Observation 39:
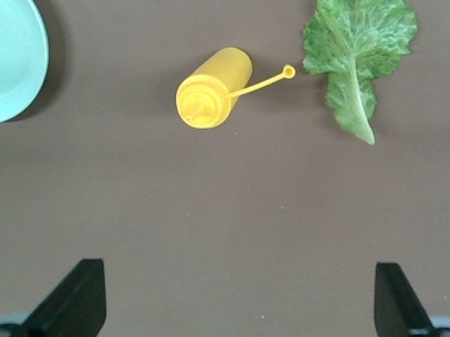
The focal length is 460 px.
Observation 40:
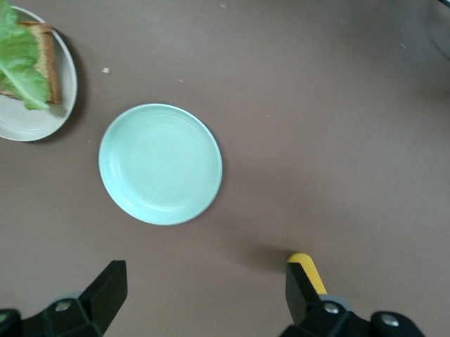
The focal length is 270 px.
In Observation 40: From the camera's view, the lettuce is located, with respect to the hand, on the left.
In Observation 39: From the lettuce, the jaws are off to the left as seen in the photo.
